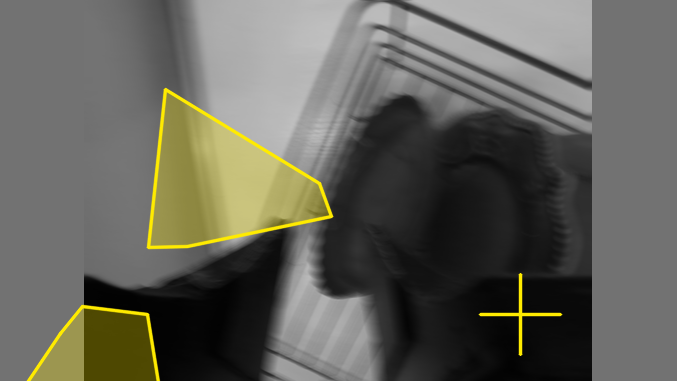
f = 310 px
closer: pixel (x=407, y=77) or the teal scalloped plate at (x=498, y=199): the teal scalloped plate at (x=498, y=199)
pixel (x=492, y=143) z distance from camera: 21.7 cm
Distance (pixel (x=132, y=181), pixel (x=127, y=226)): 4.6 cm
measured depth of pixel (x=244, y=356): 8.5 cm
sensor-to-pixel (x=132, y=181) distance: 31.3 cm
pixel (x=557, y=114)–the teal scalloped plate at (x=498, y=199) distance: 17.0 cm
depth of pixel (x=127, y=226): 30.5 cm
